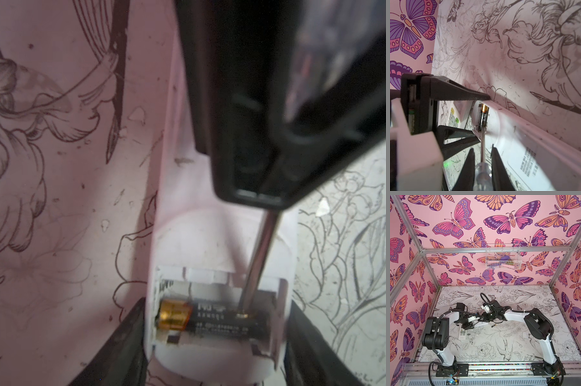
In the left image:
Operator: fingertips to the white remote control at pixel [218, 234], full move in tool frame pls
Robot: Approximately 2 millimeters to the right, 38 millimeters up and 2 millimeters forward.
